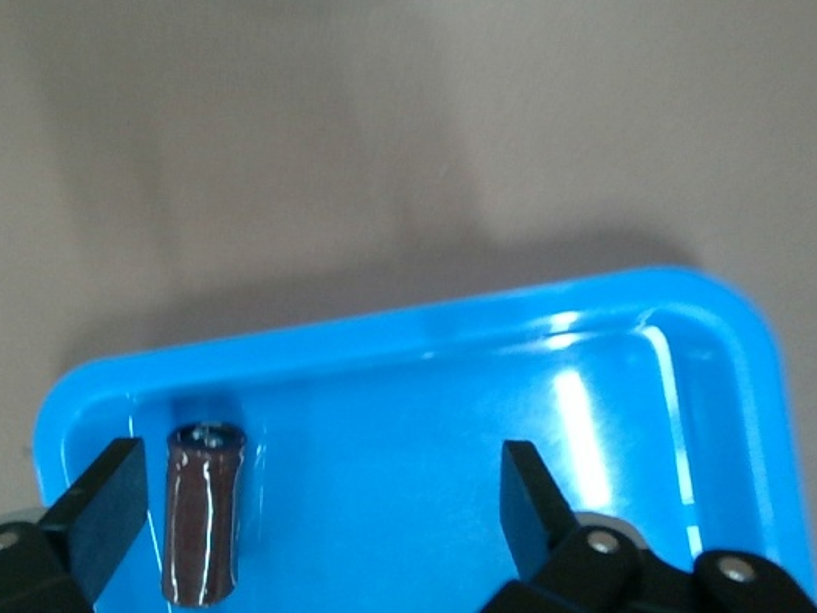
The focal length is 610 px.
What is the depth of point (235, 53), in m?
0.235
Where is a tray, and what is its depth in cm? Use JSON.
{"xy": [606, 380], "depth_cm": 22.3}
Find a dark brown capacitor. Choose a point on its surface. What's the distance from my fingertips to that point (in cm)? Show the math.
Where the fingertips would meet: pixel (323, 474), depth ≈ 16.4 cm
Dark brown capacitor: pixel (204, 514), depth ≈ 22.0 cm
Ahead = object depth - fingertip depth = 22.0 - 16.4 = 5.6 cm
Right of the fingertips ≈ -4.7 cm
Down from the fingertips ≈ 3.6 cm
Total distance = √(ahead² + right² + down²) = √(5.6² + (-4.7)² + 3.6²) = 8.1 cm
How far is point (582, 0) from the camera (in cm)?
21.7
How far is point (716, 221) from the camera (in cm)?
21.7
